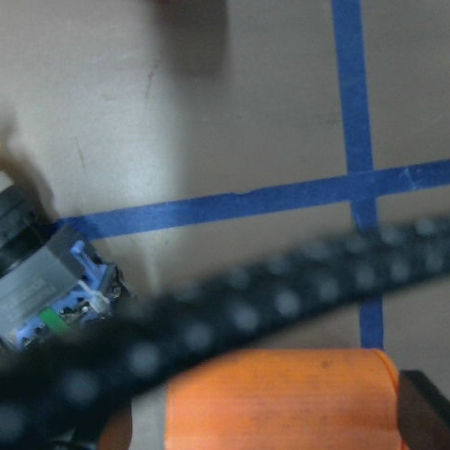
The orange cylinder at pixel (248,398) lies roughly 0.8 in from the fingertips.
